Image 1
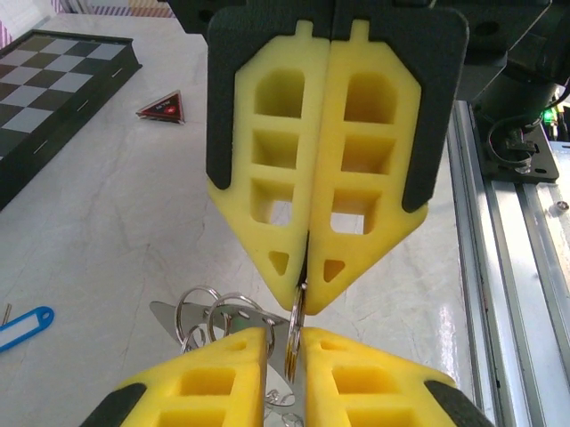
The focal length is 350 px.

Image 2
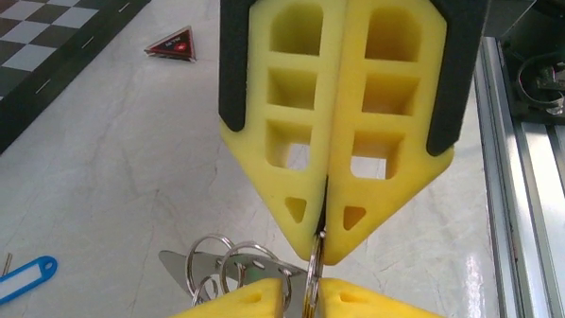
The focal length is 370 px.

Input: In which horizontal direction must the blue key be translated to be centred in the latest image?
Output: right
